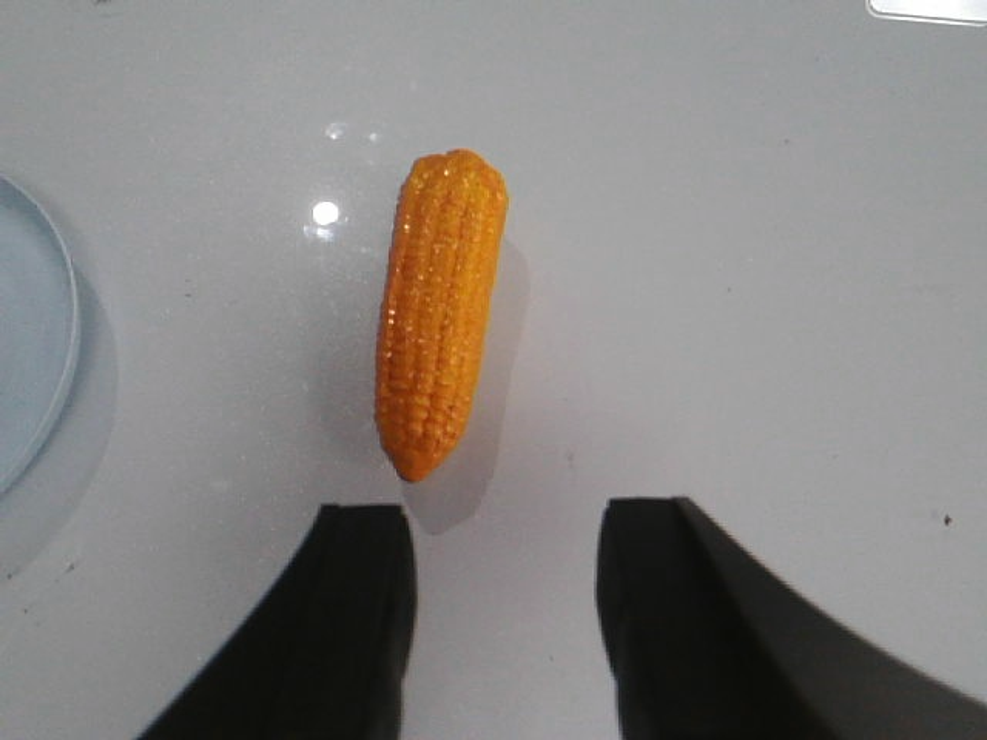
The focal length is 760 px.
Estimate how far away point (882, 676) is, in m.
0.07
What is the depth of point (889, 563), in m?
0.30
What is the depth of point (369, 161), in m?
0.36
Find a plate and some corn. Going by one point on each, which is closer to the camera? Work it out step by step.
Plate: pixel (39, 299), depth ≈ 33.7 cm
Corn: pixel (451, 216), depth ≈ 30.4 cm
Compare the depths: 30.4 < 33.7
Closer to the camera: corn
